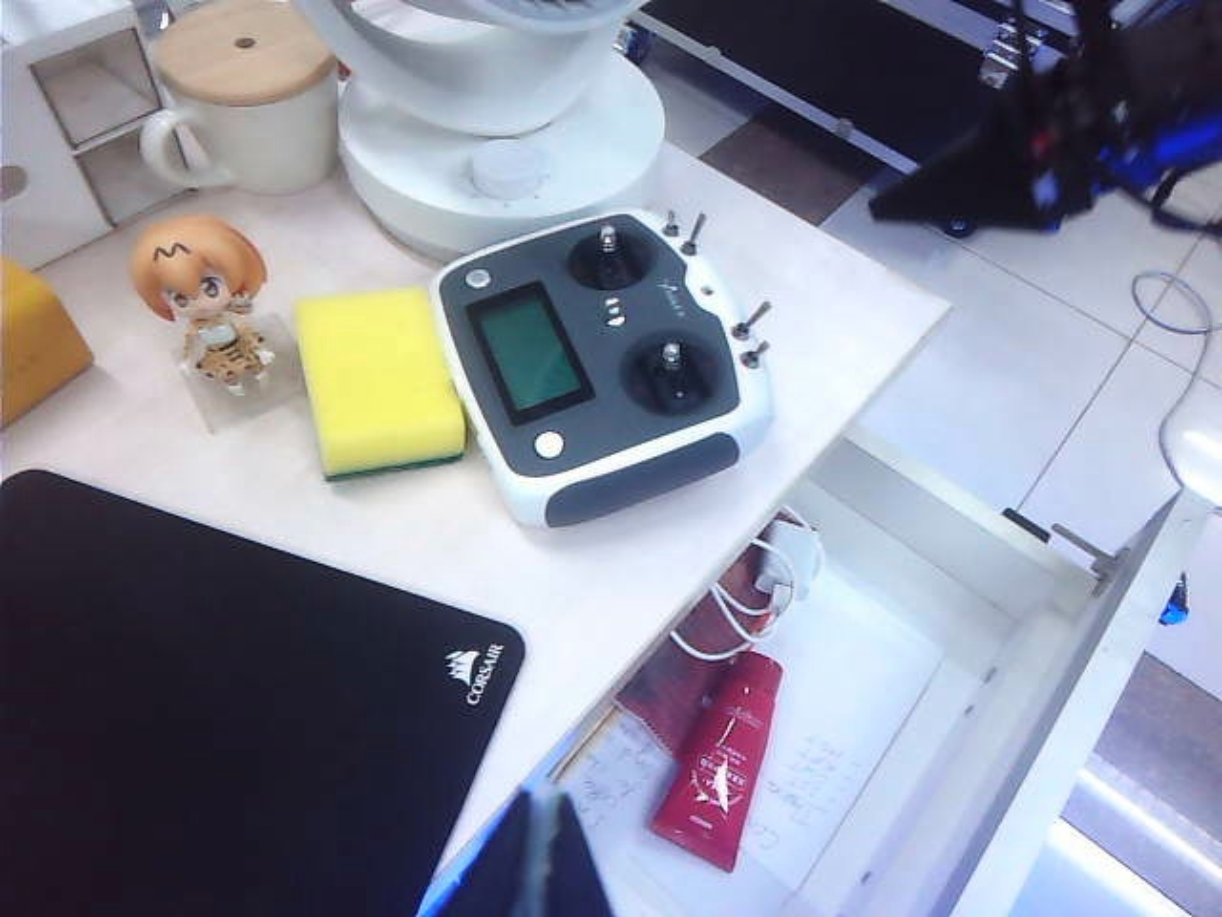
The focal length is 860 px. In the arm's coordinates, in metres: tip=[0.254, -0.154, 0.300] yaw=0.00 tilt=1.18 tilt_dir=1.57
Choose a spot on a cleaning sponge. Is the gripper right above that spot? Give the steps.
Cleaning sponge: at (379, 375)
Where the gripper would land: below the image
Offset right in the image ≈ -0.116 m
Offset up in the image ≈ 0.278 m
Image right, in the arm's axes = (cos(yaw), sin(yaw)) = (cos(0.00), sin(0.00)) = (1.000, 0.000)
Image up, in the arm's axes = (-sin(yaw), cos(yaw)) = (0.000, 1.000)
Move = offset right × image right + offset up × image up = -0.116 × (1.000, 0.000) + 0.278 × (0.000, 1.000) = (-0.116, 0.278) m
Goal = tip + move = (0.254, -0.154) + (-0.116, 0.278) = (0.138, 0.124) m
Length of the move = √((-0.116)² + 0.278²) = 0.301 m
Lined up (within 0.02 m)? 0.301 ≥ 0.02, so no
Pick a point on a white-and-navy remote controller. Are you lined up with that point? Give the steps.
White-and-navy remote controller: at (608, 365)
Where the gripper would land: below the image
Offset right in the image ≈ 0.001 m
Offset up in the image ≈ 0.278 m
Image right, in the arm's axes = (cos(yaw), sin(yaw)) = (cos(0.00), sin(0.00)) = (1.000, 0.000)
Image up, in the arm's axes = (-sin(yaw), cos(yaw)) = (0.000, 1.000)
Move = offset right × image right + offset up × image up = 0.001 × (1.000, 0.000) + 0.278 × (0.000, 1.000) = (0.001, 0.278) m
Goal = tip + move = (0.254, -0.154) + (0.001, 0.278) = (0.255, 0.124) m
Length of the move = √(0.001² + 0.278²) = 0.278 m
Lined up (within 0.02 m)? 0.278 ≥ 0.02, so no
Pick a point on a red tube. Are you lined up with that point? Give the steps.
Red tube: at (720, 759)
Where the gripper would land: below the image
Offset right in the image ≈ 0.074 m
Offset up in the image ≈ 0.154 m
Image right, in the arm's axes = (cos(yaw), sin(yaw)) = (cos(0.00), sin(0.00)) = (1.000, 0.000)
Image up, in the arm's axes = (-sin(yaw), cos(yaw)) = (0.000, 1.000)
Move = offset right × image right + offset up × image up = 0.074 × (1.000, 0.000) + 0.154 × (0.000, 1.000) = (0.074, 0.154) m
Goal = tip + move = (0.254, -0.154) + (0.074, 0.154) = (0.328, 0.000) m
Length of the move = √(0.074² + 0.154²) = 0.171 m
Lined up (within 0.02 m)? 0.171 ≥ 0.02, so no
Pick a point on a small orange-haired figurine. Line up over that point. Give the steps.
Small orange-haired figurine: at (207, 308)
Where the gripper would land: below the image
Offset right in the image ≈ -0.190 m
Offset up in the image ≈ 0.282 m
Image right, in the arm's axes = (cos(yaw), sin(yaw)) = (cos(0.00), sin(0.00)) = (1.000, 0.000)
Image up, in the arm's axes = (-sin(yaw), cos(yaw)) = (0.000, 1.000)
Move = offset right × image right + offset up × image up = -0.190 × (1.000, 0.000) + 0.282 × (0.000, 1.000) = (-0.190, 0.282) m
Goal = tip + move = (0.254, -0.154) + (-0.190, 0.282) = (0.064, 0.128) m
Length of the move = √((-0.190)² + 0.282²) = 0.340 m
Lined up already (within 0.02 m)? 0.340 ≥ 0.02, so no
